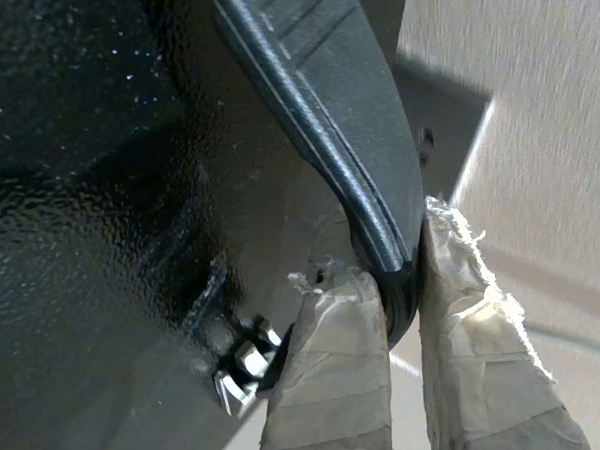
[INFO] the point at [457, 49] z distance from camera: 22.1 cm
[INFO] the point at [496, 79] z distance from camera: 22.1 cm
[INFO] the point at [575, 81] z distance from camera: 20.0 cm
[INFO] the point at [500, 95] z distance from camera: 22.6 cm
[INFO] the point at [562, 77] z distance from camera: 20.2 cm
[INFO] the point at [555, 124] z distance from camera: 22.2 cm
